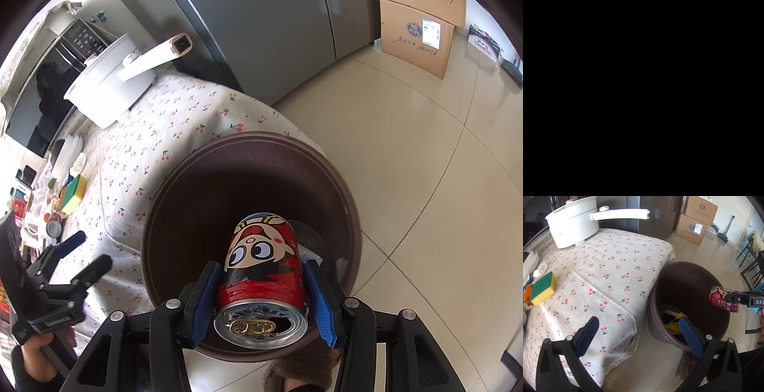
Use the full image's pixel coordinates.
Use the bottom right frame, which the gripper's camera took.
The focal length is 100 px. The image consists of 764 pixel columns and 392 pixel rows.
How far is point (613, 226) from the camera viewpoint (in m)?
0.45

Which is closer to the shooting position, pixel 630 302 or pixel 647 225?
pixel 630 302

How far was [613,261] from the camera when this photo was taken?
214mm

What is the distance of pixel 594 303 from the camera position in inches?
5.98

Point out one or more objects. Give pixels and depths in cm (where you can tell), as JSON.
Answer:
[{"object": "can", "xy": [720, 298]}, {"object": "yellow wrapper", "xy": [674, 326], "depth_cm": 37.9}, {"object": "white pot", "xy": [573, 224], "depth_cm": 18.7}, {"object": "cherry-print cloth", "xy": [612, 270], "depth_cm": 19.5}, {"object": "crumpled tissue", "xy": [541, 269]}, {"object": "green-yellow sponge", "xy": [543, 287]}]

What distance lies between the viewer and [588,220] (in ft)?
0.73

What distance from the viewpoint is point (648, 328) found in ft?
1.48

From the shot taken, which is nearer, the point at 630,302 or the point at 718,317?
the point at 630,302

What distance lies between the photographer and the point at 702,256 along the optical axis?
80.0cm

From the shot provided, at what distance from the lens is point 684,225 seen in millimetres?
794

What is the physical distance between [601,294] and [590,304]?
0.03 metres

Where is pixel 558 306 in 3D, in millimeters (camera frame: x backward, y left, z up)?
(-139, 180, -29)

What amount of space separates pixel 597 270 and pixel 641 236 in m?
0.20

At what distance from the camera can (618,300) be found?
15.8 centimetres

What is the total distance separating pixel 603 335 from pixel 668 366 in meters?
0.42

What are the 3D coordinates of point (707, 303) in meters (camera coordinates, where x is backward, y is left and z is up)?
(-0.309, -0.249, -0.038)

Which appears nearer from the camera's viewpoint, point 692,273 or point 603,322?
point 603,322

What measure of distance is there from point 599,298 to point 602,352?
0.311 ft
